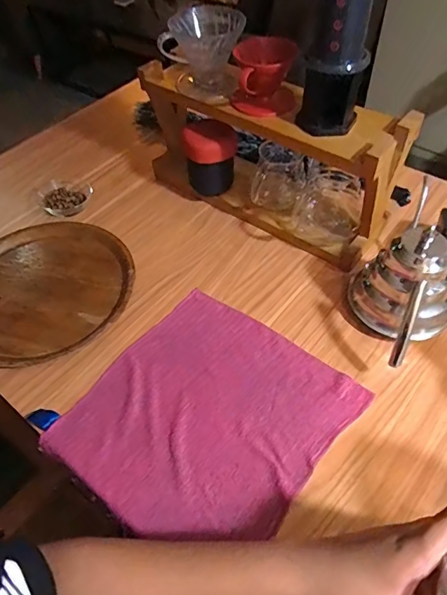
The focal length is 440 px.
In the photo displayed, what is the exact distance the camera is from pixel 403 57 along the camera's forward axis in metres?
2.129

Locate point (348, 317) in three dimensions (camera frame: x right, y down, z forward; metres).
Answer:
(0.185, 0.029, 0.662)

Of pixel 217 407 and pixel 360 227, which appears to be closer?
pixel 217 407

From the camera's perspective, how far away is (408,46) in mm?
2095

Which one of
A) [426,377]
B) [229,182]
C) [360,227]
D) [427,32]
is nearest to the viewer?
[426,377]

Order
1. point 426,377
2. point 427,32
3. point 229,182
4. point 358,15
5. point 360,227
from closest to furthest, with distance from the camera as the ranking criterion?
point 358,15 → point 426,377 → point 360,227 → point 229,182 → point 427,32

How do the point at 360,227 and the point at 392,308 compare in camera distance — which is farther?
the point at 360,227

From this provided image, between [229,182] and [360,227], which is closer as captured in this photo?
[360,227]

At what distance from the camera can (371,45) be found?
2.173m

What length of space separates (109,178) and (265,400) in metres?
0.575

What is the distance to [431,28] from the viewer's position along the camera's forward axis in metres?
2.013

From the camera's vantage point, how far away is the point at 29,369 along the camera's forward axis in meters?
0.622

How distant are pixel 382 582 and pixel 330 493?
173mm

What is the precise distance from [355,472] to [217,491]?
0.163 metres

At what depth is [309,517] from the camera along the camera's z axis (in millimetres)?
492

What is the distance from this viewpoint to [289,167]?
74.8cm

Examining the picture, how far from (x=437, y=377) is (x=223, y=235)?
40.3 cm

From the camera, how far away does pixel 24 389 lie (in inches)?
23.82

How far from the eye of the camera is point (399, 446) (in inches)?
21.17

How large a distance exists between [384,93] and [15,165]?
6.469ft

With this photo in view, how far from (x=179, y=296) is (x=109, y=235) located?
16.4 centimetres

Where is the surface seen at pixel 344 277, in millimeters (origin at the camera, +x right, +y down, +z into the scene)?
(190, -32, 702)

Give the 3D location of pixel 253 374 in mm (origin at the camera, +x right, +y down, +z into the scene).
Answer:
(41, 106, 605)
